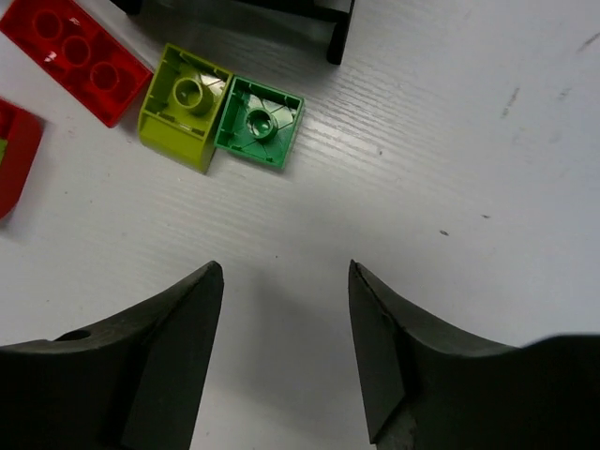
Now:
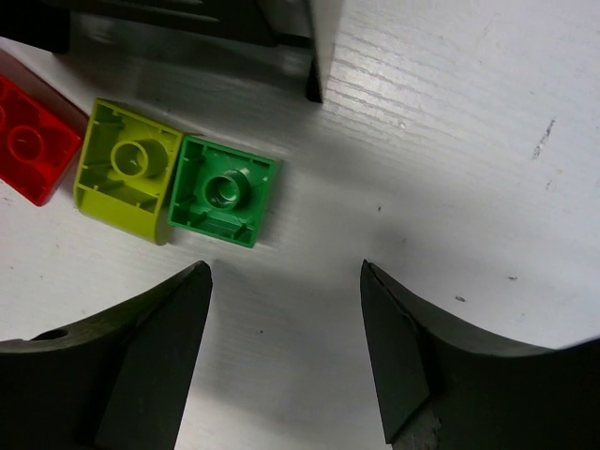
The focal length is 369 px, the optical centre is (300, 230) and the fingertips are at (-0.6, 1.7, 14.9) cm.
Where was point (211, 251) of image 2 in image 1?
[242, 180]
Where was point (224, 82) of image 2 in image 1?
[263, 44]
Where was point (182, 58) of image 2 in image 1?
[231, 24]
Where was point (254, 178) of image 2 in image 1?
[283, 118]
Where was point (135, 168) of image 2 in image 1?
[191, 100]
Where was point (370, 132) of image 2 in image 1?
[376, 90]
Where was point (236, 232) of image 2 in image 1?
[267, 158]
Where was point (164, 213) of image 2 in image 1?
[211, 139]
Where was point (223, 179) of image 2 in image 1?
[261, 113]
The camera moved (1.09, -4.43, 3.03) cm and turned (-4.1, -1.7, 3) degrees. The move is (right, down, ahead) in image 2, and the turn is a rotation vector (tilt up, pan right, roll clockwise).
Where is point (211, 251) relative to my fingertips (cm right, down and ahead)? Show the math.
In image 1: (242, 180)
Lens distortion: small
Corrected for the turn = (242, 180) rotated by (4.1, 1.7, -3) degrees = (249, 156)
Disparity in y = 156 − 251 = -95 px
Pixels from centre = 156 − 230 = -74 px
Depth = (focal length × move down − pixels from centre × move ahead) ÷ disparity = (369 × (-4.43) − (-74) × 3.03) ÷ (-95) = (-1634.67 − (-224.22)) ÷ (-95) = -1410.45 ÷ (-95) = 14.8 cm
Right of the camera = (x − centre x) × depth ÷ focal length = (211 − 300) × 14.8 ÷ 369 = -3.6 cm
Down from the camera = (y − centre y) × depth ÷ focal length = (251 − 230) × 14.8 ÷ 369 = 0.8 cm
From the fingertips = (right, down, depth) − fingertips = (-3.6, 0.8, 14.8) − (-0.6, 1.7, 14.9) = (-3.0, -0.9, -0.1) cm
Between the fingers? maybe
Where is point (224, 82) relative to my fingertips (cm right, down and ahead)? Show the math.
In image 1: (263, 44)
Lens distortion: small
Corrected for the turn = (263, 44) rotated by (4.1, 1.7, -3) degrees = (262, 12)
Disparity in y = 12 − 82 = -70 px
Pixels from centre = 12 − 230 = -218 px
Depth = (focal length × move down − pixels from centre × move ahead) ÷ disparity = (369 × (-4.43) − (-218) × 3.03) ÷ (-70) = (-1634.67 − (-660.54)) ÷ (-70) = -974.13 ÷ (-70) = 13.9 cm
Right of the camera = (x − centre x) × depth ÷ focal length = (224 − 300) × 13.9 ÷ 369 = -2.9 cm
Down from the camera = (y − centre y) × depth ÷ focal length = (82 − 230) × 13.9 ÷ 369 = -5.6 cm
From the fingertips = (right, down, depth) − fingertips = (-2.9, -5.6, 13.9) − (-0.6, 1.7, 14.9) = (-2.3, -7.3, -1.0) cm
Between the fingers? no
